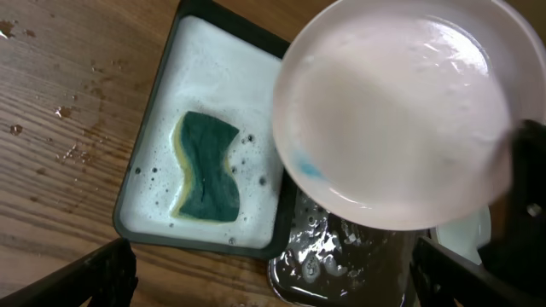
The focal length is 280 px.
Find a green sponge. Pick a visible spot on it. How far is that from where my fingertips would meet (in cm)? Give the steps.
Where the fingertips would meet: at (270, 252), depth ≈ 9.5 cm
Green sponge: at (203, 135), depth ≈ 29.7 cm
Ahead = object depth − fingertip depth = 29.7 − 9.5 = 20.2 cm
Right of the fingertips ≈ -7.4 cm
Down from the fingertips ≈ -5.4 cm
Distance = √(ahead² + right² + down²) = √(20.2² + (-7.4)² + (-5.4)²) = 22.2 cm
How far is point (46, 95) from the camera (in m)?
0.259
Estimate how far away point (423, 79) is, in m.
0.200
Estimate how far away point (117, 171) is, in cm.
28.1
